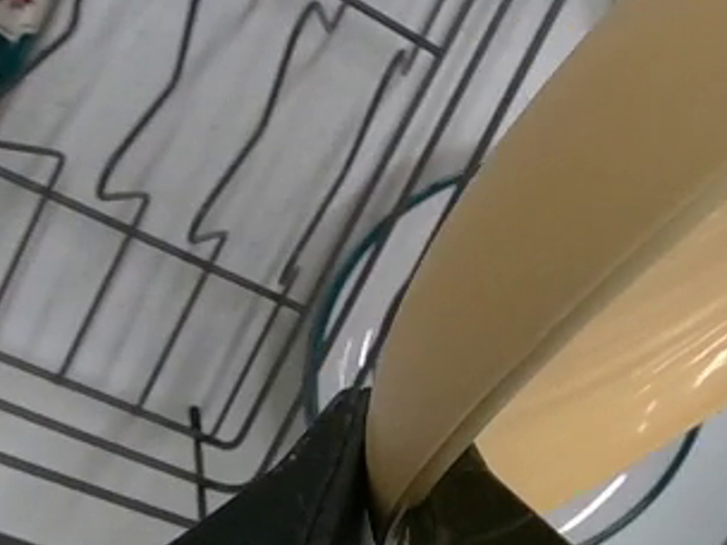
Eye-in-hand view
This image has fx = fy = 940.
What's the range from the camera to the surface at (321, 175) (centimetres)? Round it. Roughly 37 cm from the viewpoint.
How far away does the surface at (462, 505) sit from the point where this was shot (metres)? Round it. The surface at (462, 505) sits about 0.09 m away.
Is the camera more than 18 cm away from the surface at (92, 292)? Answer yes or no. Yes.
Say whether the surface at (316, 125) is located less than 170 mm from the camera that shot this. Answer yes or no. No.
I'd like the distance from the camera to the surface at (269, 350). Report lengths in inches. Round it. The depth is 15 in.
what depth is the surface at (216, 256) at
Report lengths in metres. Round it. Around 0.37 m.
